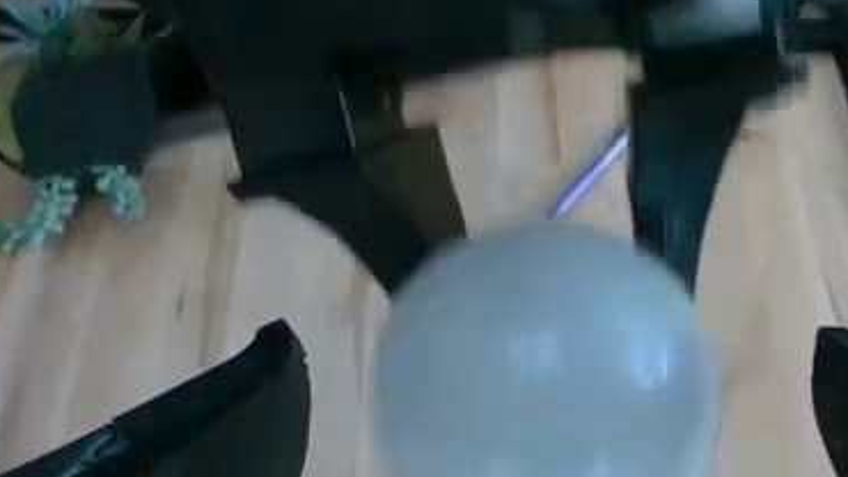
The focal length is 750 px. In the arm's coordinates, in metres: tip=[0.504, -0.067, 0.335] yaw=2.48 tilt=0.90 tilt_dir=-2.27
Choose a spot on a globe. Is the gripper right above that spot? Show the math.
Globe: at (542, 400)
Where the gripper would land: (565, 361)
Offset right in the image: about -0.004 m
Offset up in the image: about -0.007 m
Image right, in the arm's axes = (cos(yaw), sin(yaw)) = (cos(2.48), sin(2.48)) = (-0.789, 0.614)
Image up, in the arm's axes = (-sin(yaw), cos(yaw)) = (-0.614, -0.789)
Move = offset right * image right + offset up * image up = -0.004 * (-0.789, 0.614) + (-0.007) * (-0.614, -0.789) = (0.007, 0.003) m
Target = tip + move = (0.504, -0.067) + (0.007, 0.003) = (0.511, -0.064) m
Distance to move = sqrt(0.007^2 + 0.003^2) = 0.008 m
Lined up (within 0.02 m)? 0.008 < 0.02, so yes
